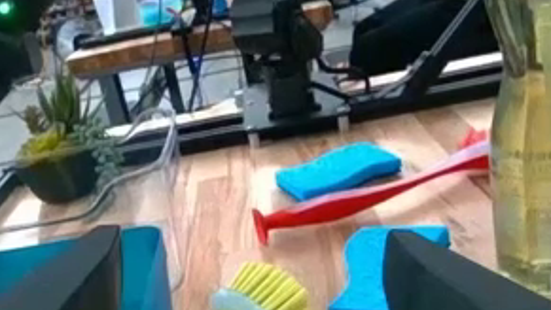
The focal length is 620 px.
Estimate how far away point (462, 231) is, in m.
0.477
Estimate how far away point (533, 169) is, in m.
0.350
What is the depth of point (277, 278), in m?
0.405
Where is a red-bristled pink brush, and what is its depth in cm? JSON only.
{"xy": [341, 205], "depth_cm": 52.8}
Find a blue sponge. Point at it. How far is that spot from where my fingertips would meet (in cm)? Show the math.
Where the fingertips would meet: at (265, 262), depth ≈ 11.0 cm
Blue sponge: at (358, 161), depth ≈ 61.6 cm
Ahead = object depth − fingertip depth = 61.6 − 11.0 = 50.6 cm
Right of the fingertips ≈ 14.0 cm
Down from the fingertips ≈ -1.2 cm
Straight-line distance = √(ahead² + right² + down²) = √(50.6² + 14.0² + (-1.2)²) = 52.5 cm
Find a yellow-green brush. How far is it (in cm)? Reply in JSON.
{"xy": [262, 309], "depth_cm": 38.3}
